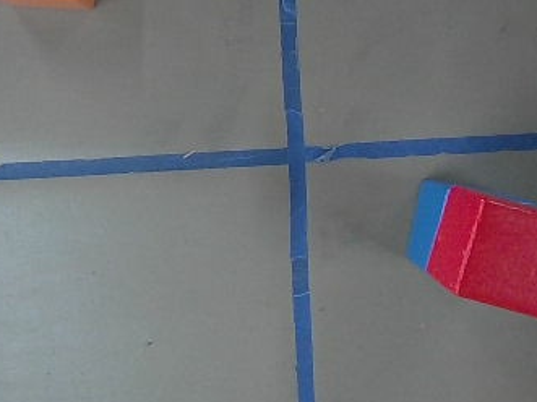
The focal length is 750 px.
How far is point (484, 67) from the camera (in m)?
0.442
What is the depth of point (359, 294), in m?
0.455
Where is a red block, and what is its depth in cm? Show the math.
Pixel: (500, 253)
Edge pixels: (487, 304), (516, 203)
Apparent size = sqrt((516 - 487)^2 + (304 - 203)^2) = 105 px
Physical size: about 5.1 cm
Depth = focal length * physical size / apparent size = 750 * 5.1 / 105 = 36.4 cm
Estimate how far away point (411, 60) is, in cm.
44.1
